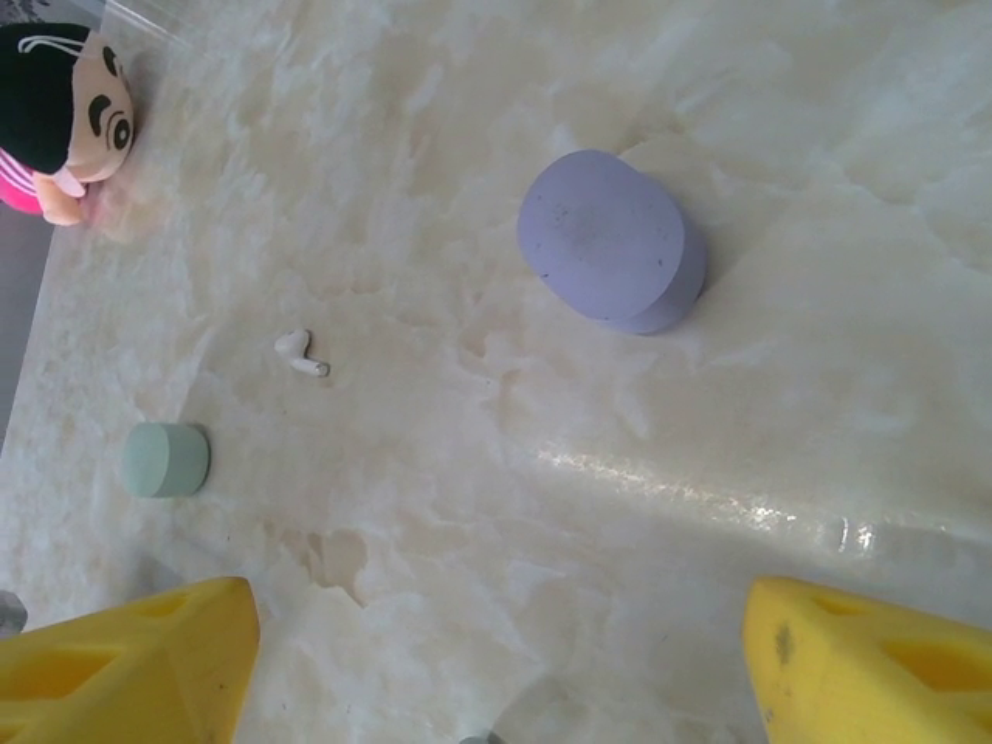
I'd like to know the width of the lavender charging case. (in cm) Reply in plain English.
From the image, the width of the lavender charging case is estimated at 3.9 cm.

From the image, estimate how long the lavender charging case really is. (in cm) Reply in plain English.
In the real world, the longest dimension of the lavender charging case is about 5.9 cm.

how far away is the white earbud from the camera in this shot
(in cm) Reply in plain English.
Looking through the camera, the white earbud is about 28.5 cm away.

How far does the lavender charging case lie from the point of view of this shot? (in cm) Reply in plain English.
The image puts the lavender charging case at a depth of 16.6 cm.

